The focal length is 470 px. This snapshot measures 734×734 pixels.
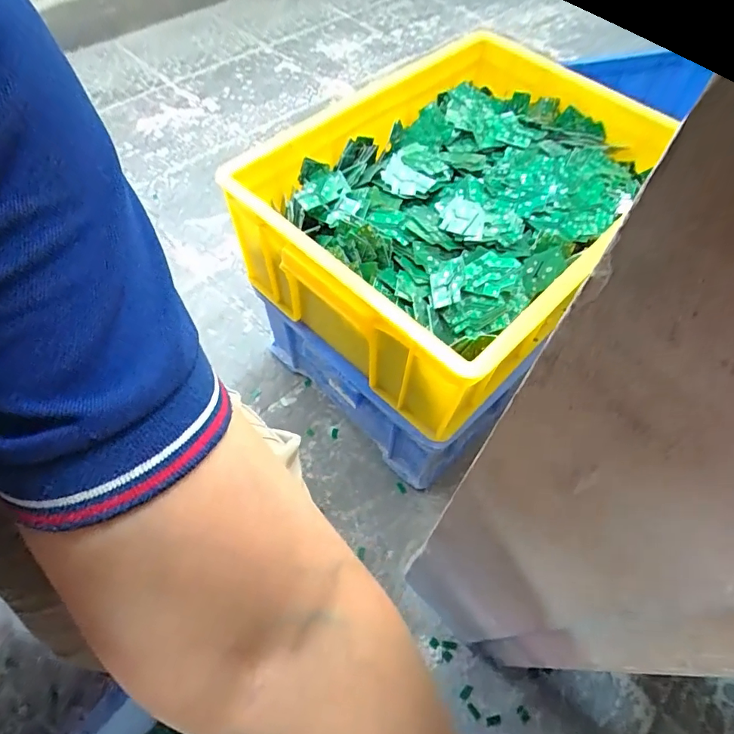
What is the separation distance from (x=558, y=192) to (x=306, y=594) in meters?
0.518

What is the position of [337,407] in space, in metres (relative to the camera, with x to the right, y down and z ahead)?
(-0.044, 0.061, 0.717)

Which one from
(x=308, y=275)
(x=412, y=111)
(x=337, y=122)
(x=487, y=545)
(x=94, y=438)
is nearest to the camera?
(x=94, y=438)

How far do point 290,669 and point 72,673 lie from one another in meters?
0.532

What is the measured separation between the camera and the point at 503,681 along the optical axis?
0.544 meters

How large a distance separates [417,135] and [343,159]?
0.101 meters

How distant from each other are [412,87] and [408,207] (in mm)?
177

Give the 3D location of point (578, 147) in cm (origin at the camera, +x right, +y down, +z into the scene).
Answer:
(26.5, -27.5, 59.5)

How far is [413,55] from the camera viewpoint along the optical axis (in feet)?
4.988

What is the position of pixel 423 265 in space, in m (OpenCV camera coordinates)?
(0.058, -0.105, 0.492)

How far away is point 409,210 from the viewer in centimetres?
53.0

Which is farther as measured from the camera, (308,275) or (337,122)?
(337,122)

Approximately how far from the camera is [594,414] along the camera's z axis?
0.158 meters

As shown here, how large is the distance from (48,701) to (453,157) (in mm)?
779

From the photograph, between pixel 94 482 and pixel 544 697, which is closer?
pixel 94 482

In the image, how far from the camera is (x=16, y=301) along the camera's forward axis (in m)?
0.128

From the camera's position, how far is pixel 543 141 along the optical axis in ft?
1.970

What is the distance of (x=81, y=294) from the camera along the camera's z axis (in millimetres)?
139

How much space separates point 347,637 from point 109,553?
0.090 meters

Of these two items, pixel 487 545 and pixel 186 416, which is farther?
pixel 487 545

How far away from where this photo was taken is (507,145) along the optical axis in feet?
1.955

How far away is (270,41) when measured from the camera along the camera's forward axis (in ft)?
4.507

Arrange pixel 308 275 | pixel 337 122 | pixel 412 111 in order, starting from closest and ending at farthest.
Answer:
pixel 308 275 < pixel 337 122 < pixel 412 111
